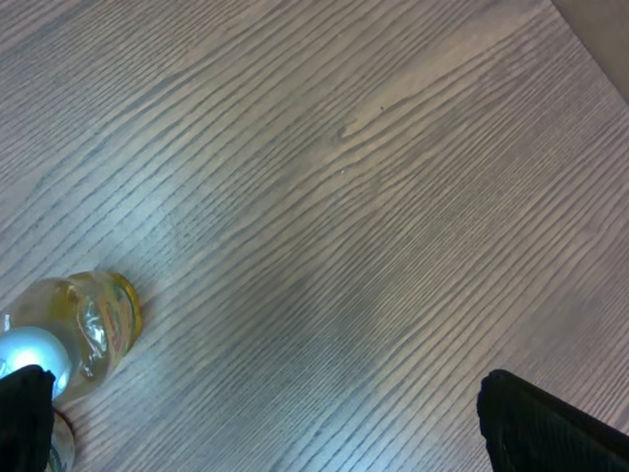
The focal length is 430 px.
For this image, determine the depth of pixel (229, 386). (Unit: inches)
That's 12.7 inches.

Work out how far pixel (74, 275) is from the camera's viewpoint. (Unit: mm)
Approximately 275 millimetres.

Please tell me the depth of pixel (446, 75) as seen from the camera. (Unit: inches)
15.3 inches from the camera.

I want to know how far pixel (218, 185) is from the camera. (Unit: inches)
Looks like 12.9 inches.

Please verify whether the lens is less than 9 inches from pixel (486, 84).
no

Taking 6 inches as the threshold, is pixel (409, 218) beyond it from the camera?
yes

